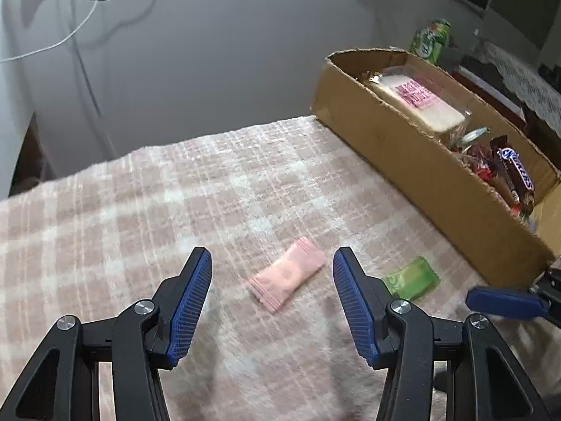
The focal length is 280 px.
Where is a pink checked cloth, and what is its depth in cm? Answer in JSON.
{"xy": [120, 225], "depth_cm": 15.6}
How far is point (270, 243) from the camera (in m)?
0.166
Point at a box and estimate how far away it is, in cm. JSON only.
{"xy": [414, 170], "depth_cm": 18.6}
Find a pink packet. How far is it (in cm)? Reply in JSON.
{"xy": [287, 279], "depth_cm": 14.8}
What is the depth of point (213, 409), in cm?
9.7
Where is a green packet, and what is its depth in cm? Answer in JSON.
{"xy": [412, 279], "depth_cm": 15.5}
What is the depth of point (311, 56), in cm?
66.4
